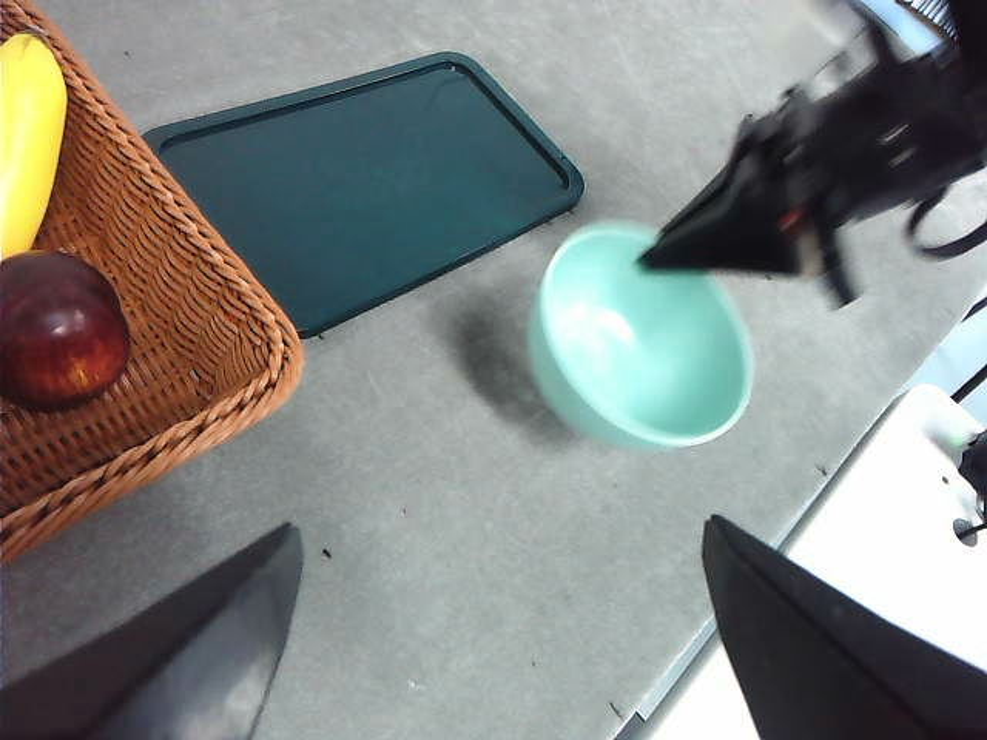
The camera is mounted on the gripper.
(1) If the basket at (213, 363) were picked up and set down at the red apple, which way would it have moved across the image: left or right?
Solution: left
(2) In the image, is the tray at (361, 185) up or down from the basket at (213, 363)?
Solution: up
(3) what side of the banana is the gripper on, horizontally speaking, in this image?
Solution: right
